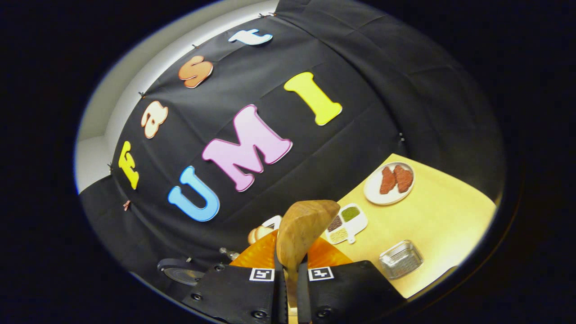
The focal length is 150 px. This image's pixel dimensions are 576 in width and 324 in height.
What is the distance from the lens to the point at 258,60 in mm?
549

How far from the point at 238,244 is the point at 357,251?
2.224ft

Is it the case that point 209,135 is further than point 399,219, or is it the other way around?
point 209,135

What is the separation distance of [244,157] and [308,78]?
541 mm

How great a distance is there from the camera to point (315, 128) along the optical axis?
637 mm

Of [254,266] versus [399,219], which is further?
[399,219]

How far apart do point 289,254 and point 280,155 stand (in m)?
0.573

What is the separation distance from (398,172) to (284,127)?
1.699 feet

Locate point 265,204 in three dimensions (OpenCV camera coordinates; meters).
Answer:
(-0.116, 0.217, 0.676)

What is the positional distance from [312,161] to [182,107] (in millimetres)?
739

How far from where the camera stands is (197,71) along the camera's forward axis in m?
0.505

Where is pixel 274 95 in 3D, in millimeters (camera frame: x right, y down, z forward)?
(-66, -365, 593)

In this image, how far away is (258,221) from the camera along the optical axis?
27.19 inches

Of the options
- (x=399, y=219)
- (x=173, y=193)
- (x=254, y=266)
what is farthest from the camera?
(x=173, y=193)

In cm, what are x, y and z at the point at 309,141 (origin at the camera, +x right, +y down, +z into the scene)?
(9.4, -12.6, 64.3)

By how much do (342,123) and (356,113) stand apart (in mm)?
110

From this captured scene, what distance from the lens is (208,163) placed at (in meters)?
0.608

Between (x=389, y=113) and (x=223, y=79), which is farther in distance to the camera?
(x=389, y=113)

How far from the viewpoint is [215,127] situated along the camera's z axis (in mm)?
582

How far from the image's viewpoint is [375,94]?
24.70 inches

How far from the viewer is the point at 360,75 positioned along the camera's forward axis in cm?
59.9

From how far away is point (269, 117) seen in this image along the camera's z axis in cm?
60.7

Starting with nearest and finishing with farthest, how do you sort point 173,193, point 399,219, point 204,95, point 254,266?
point 254,266 → point 399,219 → point 204,95 → point 173,193
